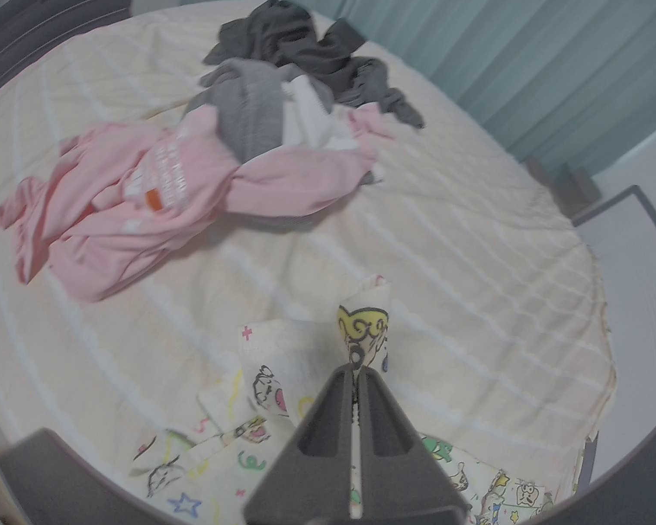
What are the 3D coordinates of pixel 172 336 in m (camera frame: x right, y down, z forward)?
(-0.134, 0.064, 0.168)

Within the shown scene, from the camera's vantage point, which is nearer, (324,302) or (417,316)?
(324,302)

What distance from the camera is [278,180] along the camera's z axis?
0.192m

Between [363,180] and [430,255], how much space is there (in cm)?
14.7

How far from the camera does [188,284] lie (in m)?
0.189

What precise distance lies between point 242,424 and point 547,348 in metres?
0.523

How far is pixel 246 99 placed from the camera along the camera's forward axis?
18.1cm

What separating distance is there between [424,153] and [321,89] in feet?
0.834

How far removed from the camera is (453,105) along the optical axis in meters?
0.708

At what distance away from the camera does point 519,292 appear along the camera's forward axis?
34.6 cm

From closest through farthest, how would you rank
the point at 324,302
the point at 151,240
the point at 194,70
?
1. the point at 151,240
2. the point at 324,302
3. the point at 194,70

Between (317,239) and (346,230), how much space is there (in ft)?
0.131

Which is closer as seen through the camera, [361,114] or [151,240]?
[151,240]

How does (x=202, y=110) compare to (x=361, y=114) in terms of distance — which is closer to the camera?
(x=202, y=110)

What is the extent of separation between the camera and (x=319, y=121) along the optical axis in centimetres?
24.2

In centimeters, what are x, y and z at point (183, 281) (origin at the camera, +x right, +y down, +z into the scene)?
(-13.2, 1.8, 18.8)

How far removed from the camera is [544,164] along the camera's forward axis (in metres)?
0.927

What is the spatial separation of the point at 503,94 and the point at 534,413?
4.438ft

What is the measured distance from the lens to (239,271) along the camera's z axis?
0.208 meters

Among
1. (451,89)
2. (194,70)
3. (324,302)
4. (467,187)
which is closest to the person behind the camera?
(324,302)

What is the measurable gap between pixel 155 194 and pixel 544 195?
1.172 metres

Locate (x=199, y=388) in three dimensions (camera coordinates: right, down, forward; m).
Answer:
(-0.108, 0.103, 0.160)

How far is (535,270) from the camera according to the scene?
1.281 ft
